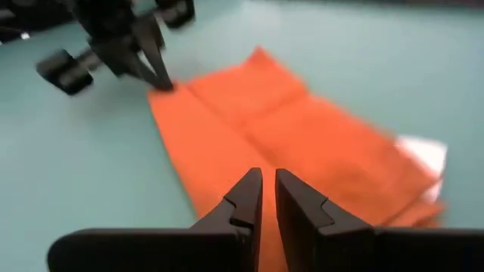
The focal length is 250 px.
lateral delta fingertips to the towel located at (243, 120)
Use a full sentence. The left-right offset of the towel located at (243, 120) with respect to the end effector is 1.2 centimeters to the left.
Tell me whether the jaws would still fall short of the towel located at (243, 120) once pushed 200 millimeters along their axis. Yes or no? no
